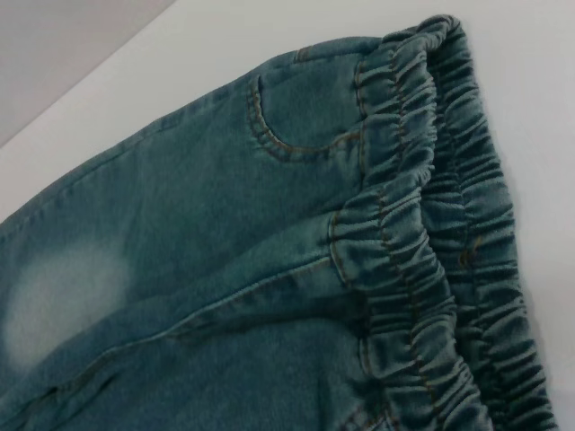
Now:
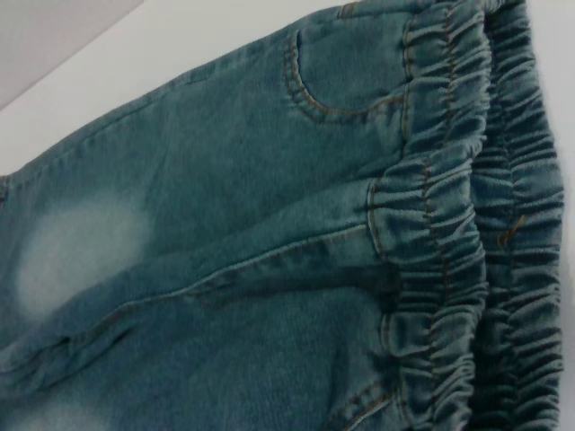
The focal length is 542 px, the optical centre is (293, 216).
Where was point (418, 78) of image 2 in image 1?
[371, 115]
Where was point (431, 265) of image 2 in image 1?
[394, 291]
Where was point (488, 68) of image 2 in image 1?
[433, 103]
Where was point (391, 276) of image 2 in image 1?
[358, 303]
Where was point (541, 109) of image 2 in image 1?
[486, 134]
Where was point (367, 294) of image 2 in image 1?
[338, 323]
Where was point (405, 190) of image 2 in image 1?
[362, 221]
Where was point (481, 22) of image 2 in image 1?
[423, 61]
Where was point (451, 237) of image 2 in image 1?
[410, 262]
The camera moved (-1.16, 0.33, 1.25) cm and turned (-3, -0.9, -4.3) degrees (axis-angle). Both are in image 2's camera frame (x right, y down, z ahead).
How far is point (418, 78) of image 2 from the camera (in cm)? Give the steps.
Same point in image 1: (371, 115)
Lens distortion: small
Without the rotation = (371, 115) rotated by (3, 0.9, 4.3) degrees = (389, 92)
Disparity in x = 389 − 418 = -29 px
Pixels from centre = 389 − 293 = 96 px
Depth = (focal length × move right − pixels from centre × move ahead) / disparity = (542 × (-1.16) − 96 × 1.25) / (-29) = (-628.72 − 120) / (-29) = -748.72 / (-29) = 25.8 cm
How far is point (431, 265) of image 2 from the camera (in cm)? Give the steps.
Same point in image 1: (394, 291)
Lens distortion: small
Without the rotation = (394, 291) rotated by (3, 0.9, 4.3) degrees = (397, 270)
Disparity in x = 397 − 431 = -34 px
Pixels from centre = 397 − 293 = 104 px
Depth = (focal length × move right − pixels from centre × move ahead) / disparity = (542 × (-1.16) − 104 × 1.25) / (-34) = (-628.72 − 130) / (-34) = -758.72 / (-34) = 22.3 cm
